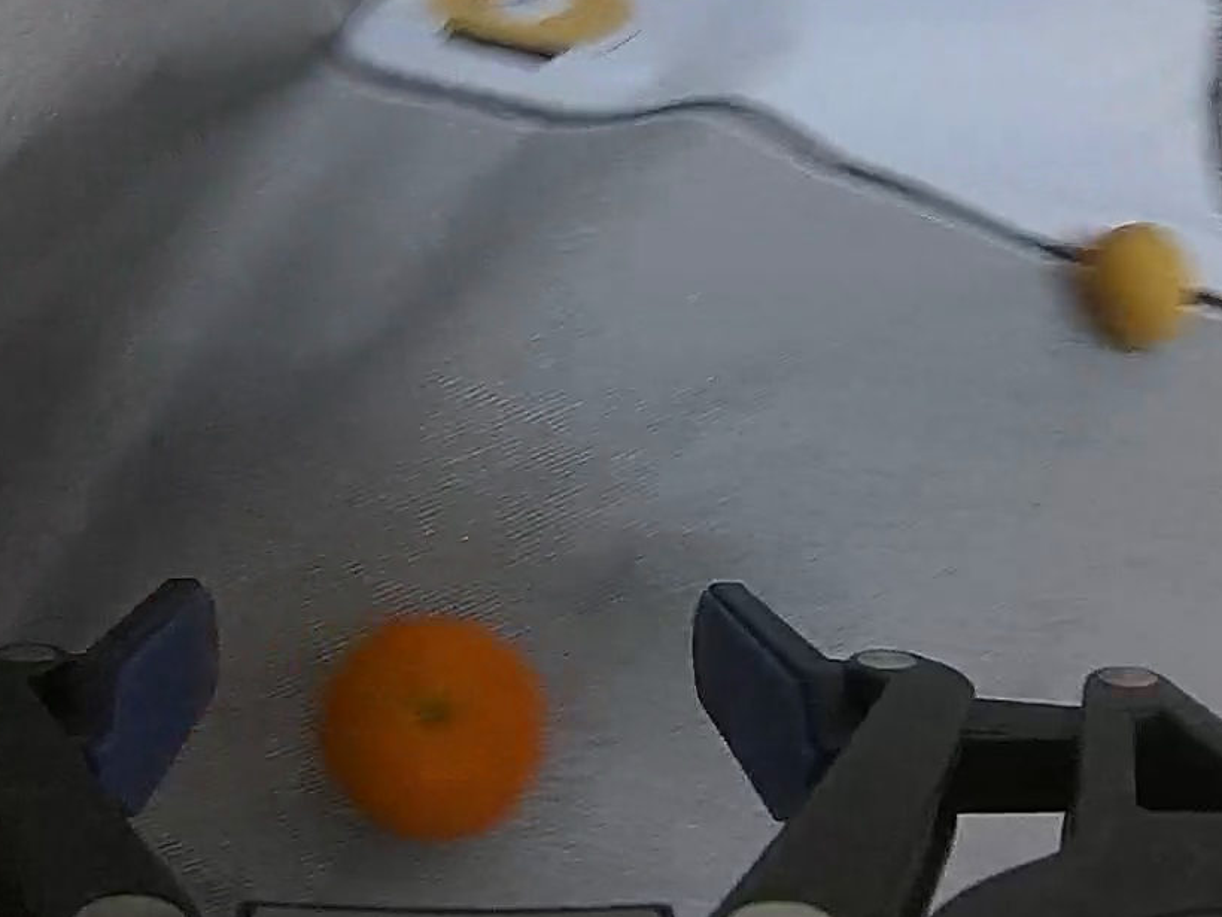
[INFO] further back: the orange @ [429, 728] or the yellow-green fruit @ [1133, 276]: the yellow-green fruit
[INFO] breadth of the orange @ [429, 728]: 0.037m
